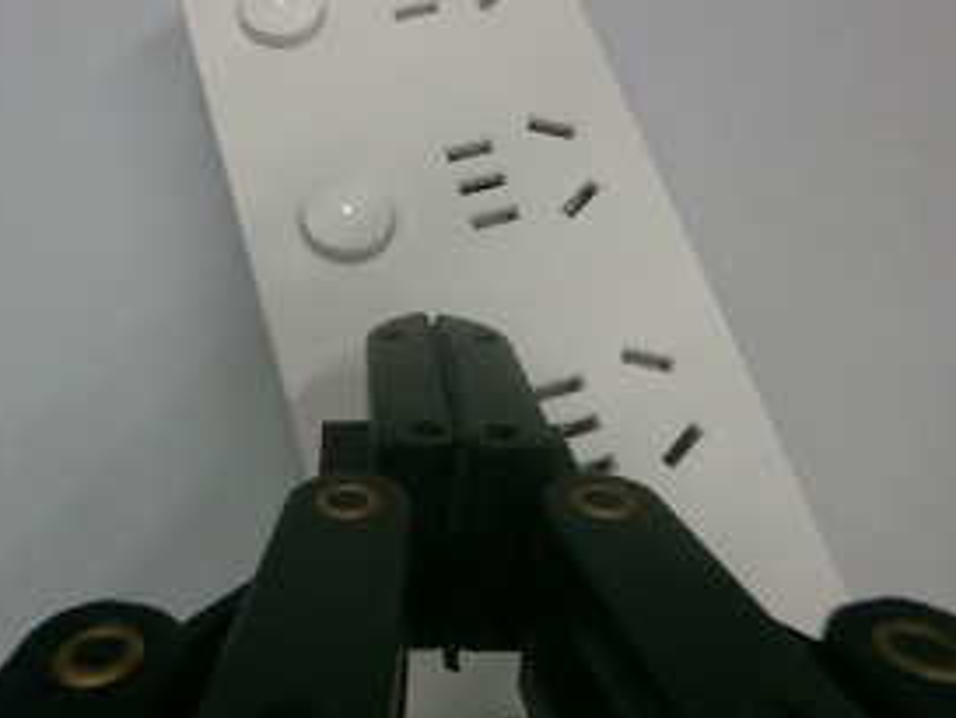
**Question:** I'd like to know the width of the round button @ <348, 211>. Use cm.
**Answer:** 1.4 centimeters, roughly.

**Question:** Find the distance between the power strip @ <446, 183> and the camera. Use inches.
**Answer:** Roughly 4.9 inches from the viewpoint.

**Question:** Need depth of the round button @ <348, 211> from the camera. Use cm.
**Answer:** Roughly 12.2 centimeters.

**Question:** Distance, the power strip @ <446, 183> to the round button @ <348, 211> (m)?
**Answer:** 0.017 meters

